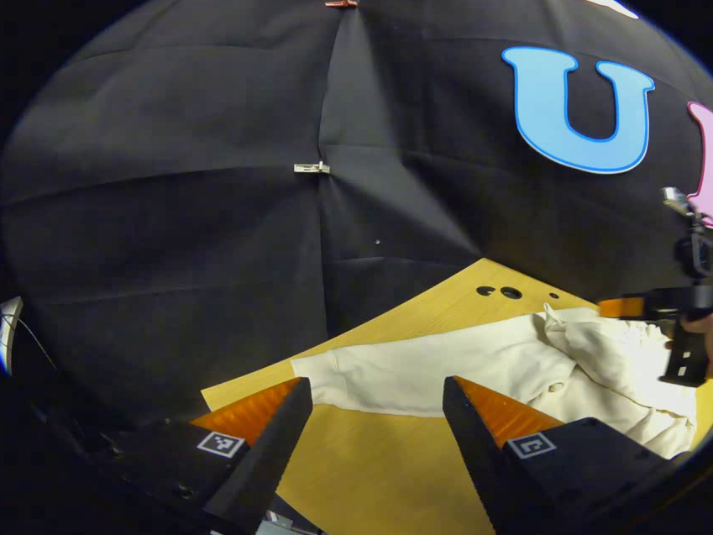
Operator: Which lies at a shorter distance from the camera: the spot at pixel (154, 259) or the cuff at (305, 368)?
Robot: The cuff at (305, 368).
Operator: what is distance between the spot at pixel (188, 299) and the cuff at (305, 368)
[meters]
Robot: 0.479 m.
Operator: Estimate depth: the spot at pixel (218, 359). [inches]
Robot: 28.0 in.
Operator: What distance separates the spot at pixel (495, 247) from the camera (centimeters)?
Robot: 68.3 cm.
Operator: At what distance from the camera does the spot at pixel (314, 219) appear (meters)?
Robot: 0.746 m.
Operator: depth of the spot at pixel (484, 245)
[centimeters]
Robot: 71.0 cm.
